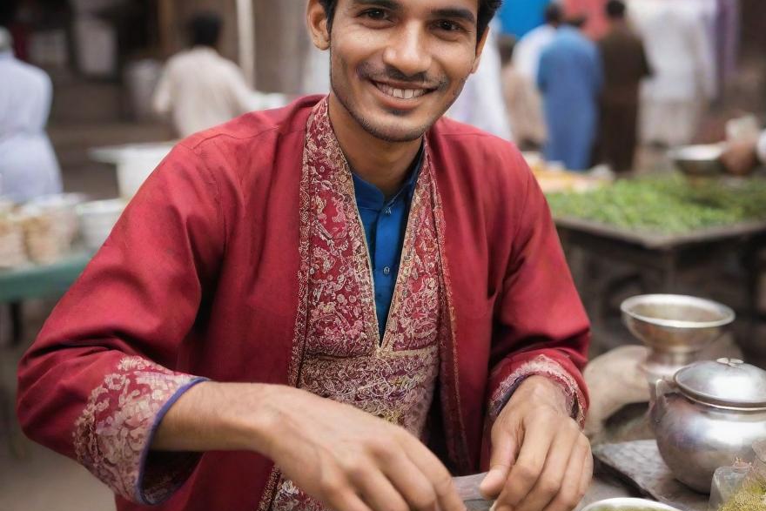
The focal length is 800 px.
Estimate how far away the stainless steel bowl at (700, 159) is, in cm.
479.7
